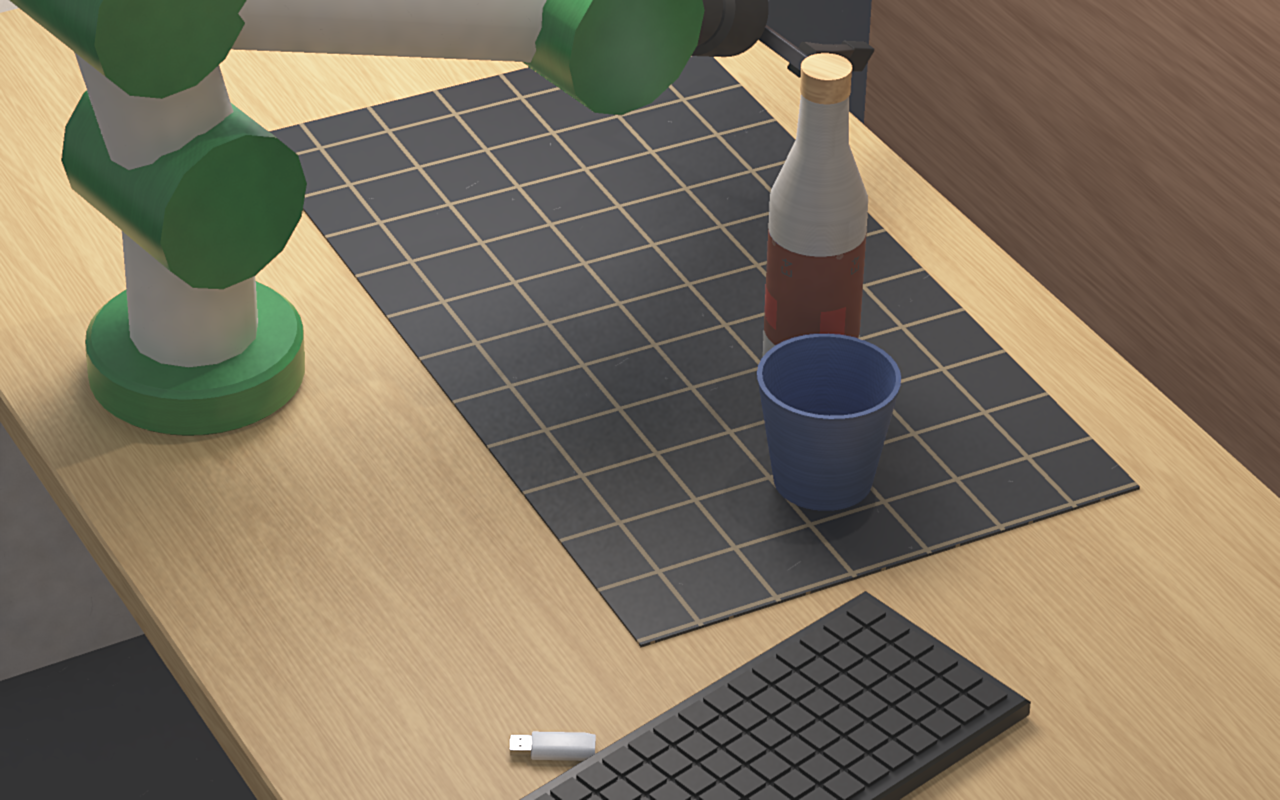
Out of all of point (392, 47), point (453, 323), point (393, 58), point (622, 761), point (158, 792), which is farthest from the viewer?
point (158, 792)

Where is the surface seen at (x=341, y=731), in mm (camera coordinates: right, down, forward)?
(-166, 185, 2016)

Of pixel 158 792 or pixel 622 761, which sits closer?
pixel 622 761

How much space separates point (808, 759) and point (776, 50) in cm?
57.6

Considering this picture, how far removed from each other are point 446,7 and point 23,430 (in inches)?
14.97

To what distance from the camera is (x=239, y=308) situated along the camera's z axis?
222.4 cm

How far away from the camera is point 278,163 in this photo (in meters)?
2.161

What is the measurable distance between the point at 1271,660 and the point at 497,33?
1.920 feet

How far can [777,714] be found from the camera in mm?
2013

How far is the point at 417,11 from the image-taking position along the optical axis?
2128mm

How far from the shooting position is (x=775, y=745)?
6.530 ft

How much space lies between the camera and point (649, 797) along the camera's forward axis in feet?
6.417

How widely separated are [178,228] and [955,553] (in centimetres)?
49.9

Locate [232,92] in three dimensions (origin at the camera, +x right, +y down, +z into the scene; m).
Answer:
(-0.288, -0.217, 2.554)

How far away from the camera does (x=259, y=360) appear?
2.237m

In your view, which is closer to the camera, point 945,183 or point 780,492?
point 780,492

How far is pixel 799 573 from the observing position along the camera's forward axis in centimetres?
213.1

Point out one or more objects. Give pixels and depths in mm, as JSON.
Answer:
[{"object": "cup", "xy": [826, 417], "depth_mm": 2123}]
